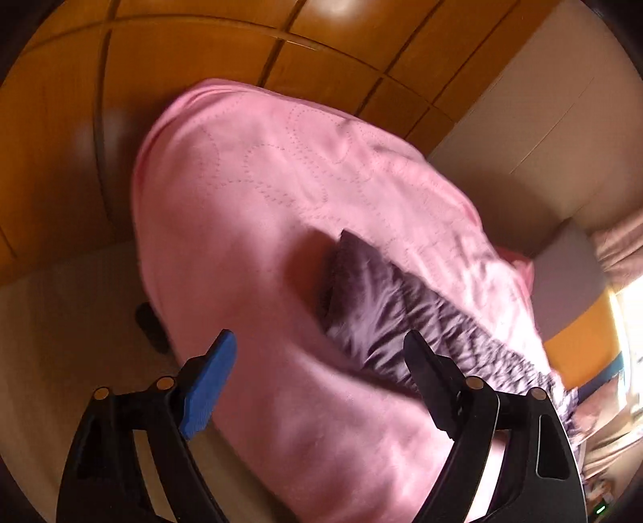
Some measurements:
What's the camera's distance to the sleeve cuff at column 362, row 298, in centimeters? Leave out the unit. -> 18
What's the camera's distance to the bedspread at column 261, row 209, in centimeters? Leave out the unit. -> 22
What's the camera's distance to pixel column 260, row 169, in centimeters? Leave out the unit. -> 24
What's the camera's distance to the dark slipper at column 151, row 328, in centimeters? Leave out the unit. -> 46
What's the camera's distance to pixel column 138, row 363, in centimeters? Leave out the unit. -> 55
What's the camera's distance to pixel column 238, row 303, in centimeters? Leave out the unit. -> 18
